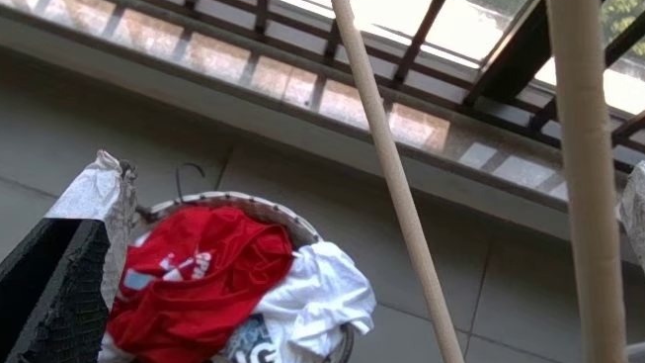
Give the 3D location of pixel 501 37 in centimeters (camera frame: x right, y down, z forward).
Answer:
(28.4, -23.0, 102.5)

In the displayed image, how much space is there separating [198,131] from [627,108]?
831 mm

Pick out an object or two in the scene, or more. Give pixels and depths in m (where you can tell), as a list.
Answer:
- hanger (181, 167)
- garment (194, 278): 0.876 m

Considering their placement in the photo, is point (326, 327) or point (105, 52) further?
point (105, 52)

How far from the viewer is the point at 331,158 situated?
51.53 inches

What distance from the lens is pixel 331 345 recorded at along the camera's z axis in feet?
2.99

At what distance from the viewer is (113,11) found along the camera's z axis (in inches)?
44.63

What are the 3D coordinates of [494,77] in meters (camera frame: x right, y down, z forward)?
(0.280, -0.170, 1.051)

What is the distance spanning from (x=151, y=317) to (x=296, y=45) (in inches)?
20.33

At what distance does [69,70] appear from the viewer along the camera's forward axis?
4.296 feet

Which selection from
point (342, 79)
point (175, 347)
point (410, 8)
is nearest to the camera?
point (175, 347)

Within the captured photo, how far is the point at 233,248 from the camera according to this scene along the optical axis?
93.4cm

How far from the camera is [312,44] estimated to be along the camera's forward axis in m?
1.10

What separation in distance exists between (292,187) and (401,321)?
0.36m

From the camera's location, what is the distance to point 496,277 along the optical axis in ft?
4.42

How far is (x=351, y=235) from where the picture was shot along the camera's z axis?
1341mm

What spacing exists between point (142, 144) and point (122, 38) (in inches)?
11.15

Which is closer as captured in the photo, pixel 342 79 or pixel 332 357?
pixel 332 357
